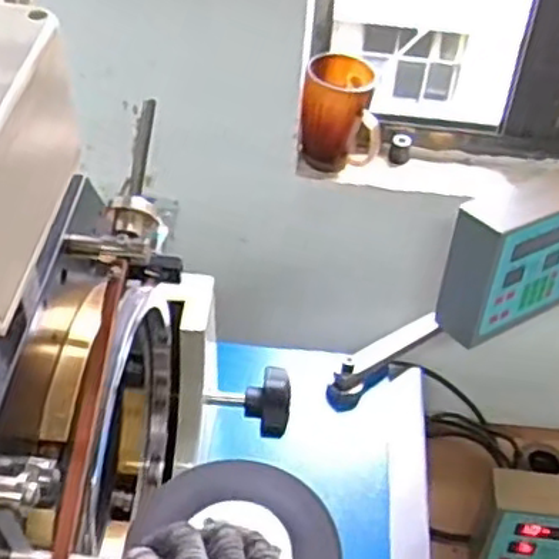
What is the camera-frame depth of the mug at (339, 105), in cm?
92.4
